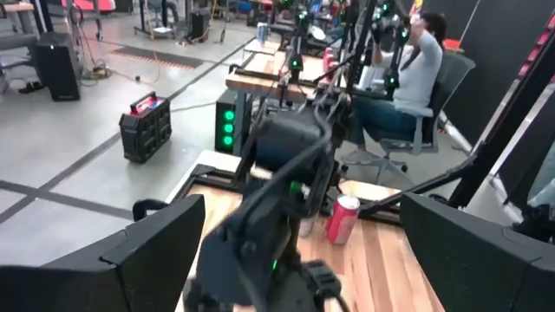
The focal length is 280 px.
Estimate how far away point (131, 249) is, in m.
0.064
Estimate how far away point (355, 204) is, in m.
0.662
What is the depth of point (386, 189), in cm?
95.1
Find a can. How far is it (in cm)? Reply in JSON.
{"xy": [342, 221], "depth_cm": 66.8}
